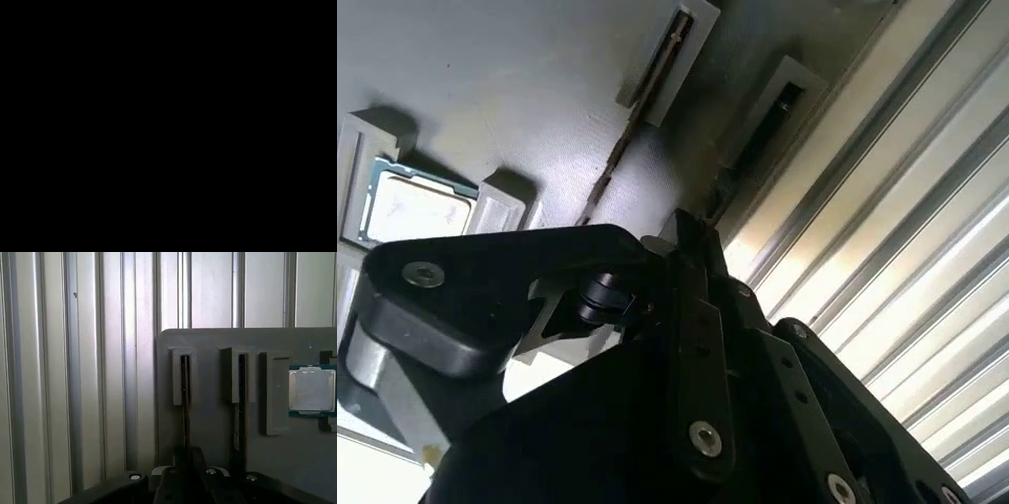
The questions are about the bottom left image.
Prompt: Estimate how far from the lens the processor near x=313, y=390 is.
Response: 16cm or so.

Prompt: Please determine how far apart the brown-edged card near x=237, y=414 and pixel x=92, y=418 are.
Response: Straight line: 10cm.

Prompt: What is the depth value of the ram near x=185, y=396?
Response: Roughly 15cm.

Prompt: Please report the distance between the lens and the metal table near x=50, y=385.
Response: Approximately 17cm.

Prompt: I'd like to know the distance between pixel x=164, y=378 and the processor near x=313, y=390.
Response: They're about 10cm apart.

Prompt: Pixel x=139, y=350 — depth?
Response: It's about 17cm away.

Prompt: Tell me if the grey tray near x=212, y=433 is nearer to the camera than 8cm.
Response: no

